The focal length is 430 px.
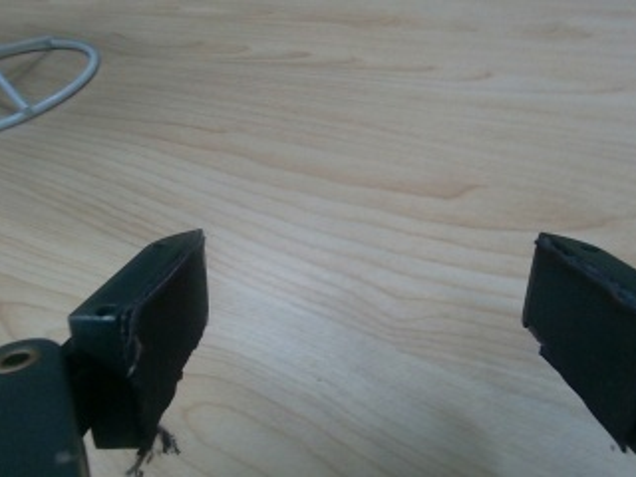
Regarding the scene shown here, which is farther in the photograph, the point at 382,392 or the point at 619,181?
the point at 619,181

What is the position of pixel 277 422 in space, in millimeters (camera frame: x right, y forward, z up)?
(-12, 124, -53)

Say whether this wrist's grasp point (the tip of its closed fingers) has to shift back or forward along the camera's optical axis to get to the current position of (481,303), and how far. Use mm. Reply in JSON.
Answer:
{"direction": "forward", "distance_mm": 30}

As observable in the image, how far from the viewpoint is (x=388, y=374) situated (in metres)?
0.130

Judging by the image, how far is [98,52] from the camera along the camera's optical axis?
1.102 feet

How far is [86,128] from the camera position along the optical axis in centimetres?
25.7

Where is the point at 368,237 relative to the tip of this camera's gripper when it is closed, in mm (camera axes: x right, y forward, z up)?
(10, 57, 7)

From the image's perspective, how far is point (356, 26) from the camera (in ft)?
1.014

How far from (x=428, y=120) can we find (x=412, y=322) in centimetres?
11.9

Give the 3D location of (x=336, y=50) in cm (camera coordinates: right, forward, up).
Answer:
(1.3, 28.6, 12.5)

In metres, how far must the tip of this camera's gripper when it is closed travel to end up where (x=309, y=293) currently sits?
0.046

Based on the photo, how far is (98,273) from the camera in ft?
0.572

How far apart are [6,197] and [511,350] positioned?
239 millimetres

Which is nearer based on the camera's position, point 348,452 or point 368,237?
point 348,452

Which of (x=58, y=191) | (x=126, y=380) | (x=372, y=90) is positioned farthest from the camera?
(x=372, y=90)

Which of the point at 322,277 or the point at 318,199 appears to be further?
the point at 318,199

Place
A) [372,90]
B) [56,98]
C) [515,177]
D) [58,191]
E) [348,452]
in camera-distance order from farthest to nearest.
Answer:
1. [56,98]
2. [372,90]
3. [58,191]
4. [515,177]
5. [348,452]

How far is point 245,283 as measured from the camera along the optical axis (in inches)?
6.35

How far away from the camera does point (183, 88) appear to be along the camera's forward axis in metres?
0.276

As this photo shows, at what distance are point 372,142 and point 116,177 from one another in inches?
5.09

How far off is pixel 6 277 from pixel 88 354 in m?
0.149

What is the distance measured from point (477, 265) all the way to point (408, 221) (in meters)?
0.033

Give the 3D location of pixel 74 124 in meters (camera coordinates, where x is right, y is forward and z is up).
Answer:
(-0.147, 0.261, 0.069)

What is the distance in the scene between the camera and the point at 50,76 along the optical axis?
1.034 feet

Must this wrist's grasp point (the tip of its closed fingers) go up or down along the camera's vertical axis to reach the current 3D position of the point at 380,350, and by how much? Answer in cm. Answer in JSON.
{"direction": "down", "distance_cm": 2.9}

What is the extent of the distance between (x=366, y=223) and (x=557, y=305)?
95 millimetres

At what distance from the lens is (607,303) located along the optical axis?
70 millimetres
